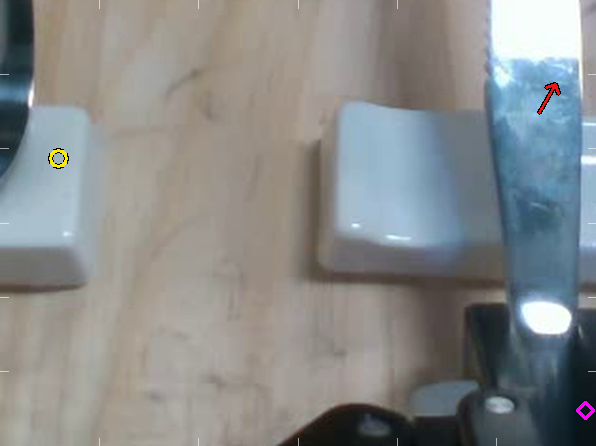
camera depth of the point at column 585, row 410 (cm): 16.2
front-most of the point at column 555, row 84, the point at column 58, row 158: point at column 555, row 84
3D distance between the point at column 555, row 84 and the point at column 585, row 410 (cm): 5.6
